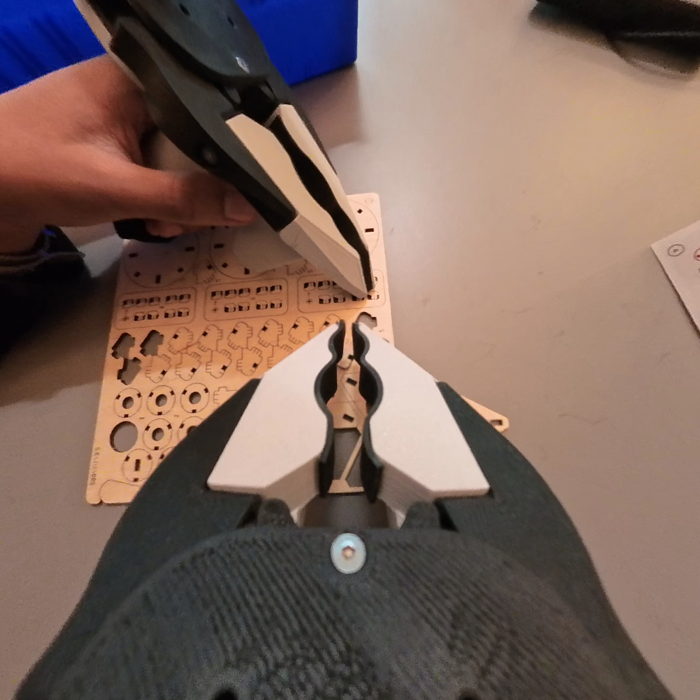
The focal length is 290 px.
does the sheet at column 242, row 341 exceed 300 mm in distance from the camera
no
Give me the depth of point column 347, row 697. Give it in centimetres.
About 3.7 cm.
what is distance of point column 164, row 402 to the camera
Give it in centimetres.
Roughly 17.8 cm from the viewpoint.
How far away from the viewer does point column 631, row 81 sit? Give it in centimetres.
Roughly 20.5 cm from the viewpoint.
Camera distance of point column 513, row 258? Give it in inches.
The depth is 7.2 in.
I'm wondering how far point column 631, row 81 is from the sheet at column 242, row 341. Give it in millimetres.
The distance is about 321 mm.
